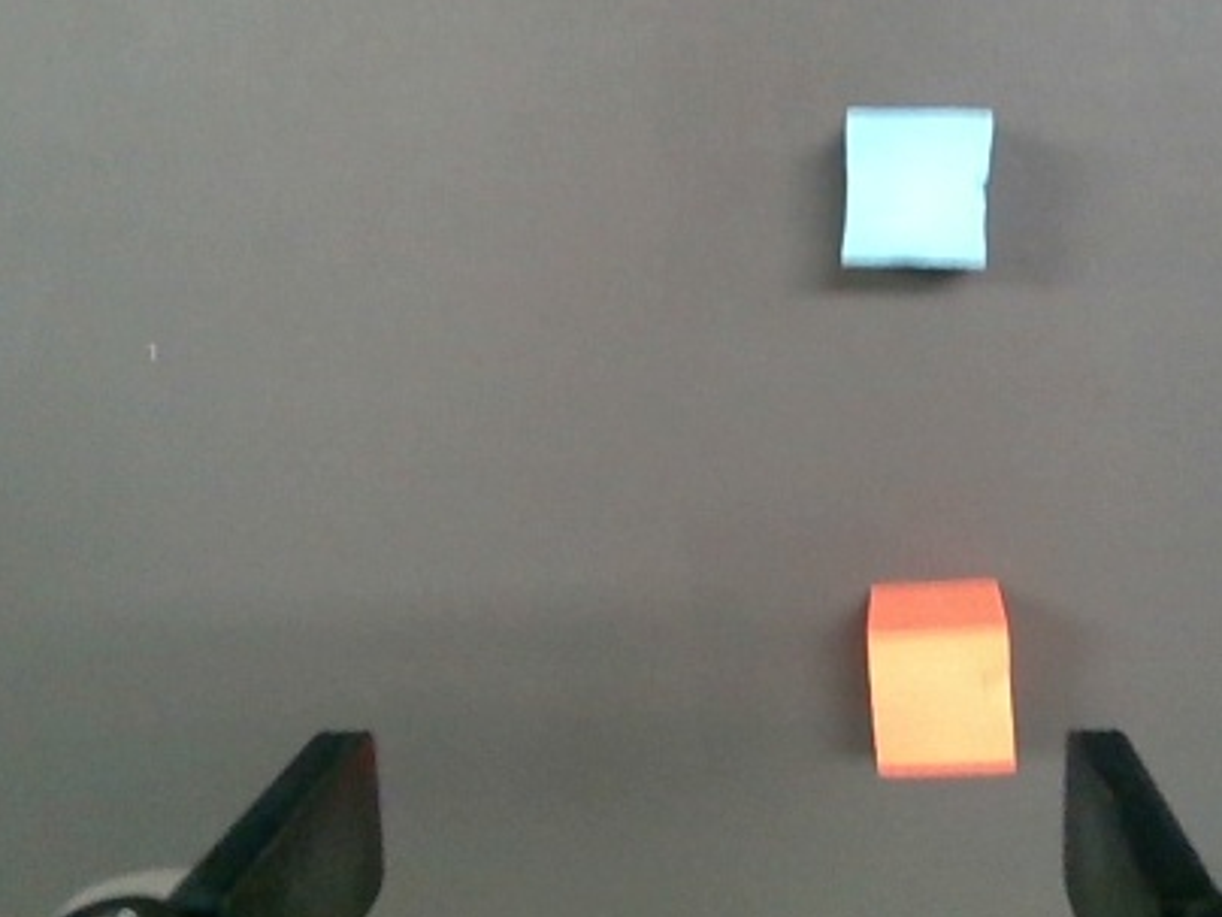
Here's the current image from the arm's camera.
Q: If the photo is revealed on screen with a downward wipe, which of the blue block located at [921, 158] or the orange block located at [939, 634] shows up first?
A: the blue block
Q: If the photo were flipped upside down, which of the orange block located at [939, 634] or the blue block located at [921, 158] would end up nearer the top edge?
A: the orange block
